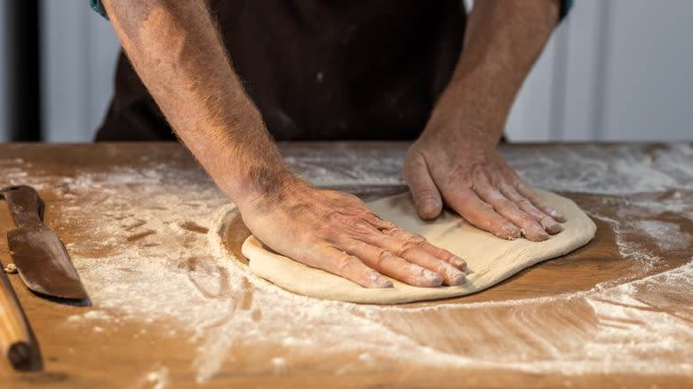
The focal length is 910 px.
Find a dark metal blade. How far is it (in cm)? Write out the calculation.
Position in the image: (44, 262)
Endpoints: (15, 229), (79, 298)
Size in the image = √((79 - 15)² + (298 - 229)²) = 94 px
Physical size ≈ 6.9 cm
Distance from the camera = focal length × physical size / size in the image = 910 × 6.9 / 94 = 66.8 cm
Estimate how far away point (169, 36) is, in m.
0.722
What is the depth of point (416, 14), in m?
1.117
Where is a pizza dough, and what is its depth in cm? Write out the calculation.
Position in the image: (439, 233)
Endpoints: (255, 273), (593, 233)
Size in the image = √((593 - 255)² + (273 - 233)²) = 340 px
Physical size ≈ 27.1 cm
Distance from the camera = focal length × physical size / size in the image = 910 × 27.1 / 340 = 72.5 cm
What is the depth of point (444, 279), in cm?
66.3
